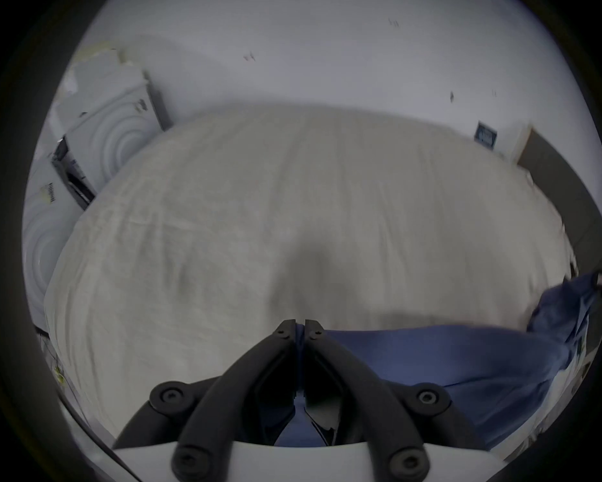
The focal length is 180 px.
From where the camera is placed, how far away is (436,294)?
7.41 inches

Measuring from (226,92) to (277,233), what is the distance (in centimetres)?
95.6

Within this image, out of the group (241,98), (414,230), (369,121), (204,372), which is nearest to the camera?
(204,372)

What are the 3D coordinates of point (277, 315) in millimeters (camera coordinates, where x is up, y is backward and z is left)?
(-81, -186, 25)

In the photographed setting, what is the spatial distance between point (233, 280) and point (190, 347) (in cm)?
9.9

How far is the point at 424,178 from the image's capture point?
32.9 cm

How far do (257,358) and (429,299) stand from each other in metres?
0.217

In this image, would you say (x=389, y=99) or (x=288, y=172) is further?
(x=389, y=99)

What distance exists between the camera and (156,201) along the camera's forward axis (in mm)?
306

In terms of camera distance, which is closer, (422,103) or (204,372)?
(204,372)

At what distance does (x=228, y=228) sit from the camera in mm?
254

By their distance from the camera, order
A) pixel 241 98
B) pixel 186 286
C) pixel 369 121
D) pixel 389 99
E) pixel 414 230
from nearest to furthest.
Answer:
pixel 186 286, pixel 414 230, pixel 369 121, pixel 389 99, pixel 241 98

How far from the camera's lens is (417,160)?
378mm

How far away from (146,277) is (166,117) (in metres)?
1.217

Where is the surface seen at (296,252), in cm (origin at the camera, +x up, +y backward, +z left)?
(-1.4, -22.9, 0.5)

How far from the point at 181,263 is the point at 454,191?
54.5 cm

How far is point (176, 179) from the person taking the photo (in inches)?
13.63

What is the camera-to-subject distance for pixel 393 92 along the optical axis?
58.7cm

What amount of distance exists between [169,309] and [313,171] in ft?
1.072

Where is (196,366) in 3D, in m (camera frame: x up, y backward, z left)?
(-0.138, -0.149, 0.115)

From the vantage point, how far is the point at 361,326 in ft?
0.579

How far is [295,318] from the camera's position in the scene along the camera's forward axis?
18.5cm

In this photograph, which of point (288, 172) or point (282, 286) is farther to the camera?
point (288, 172)
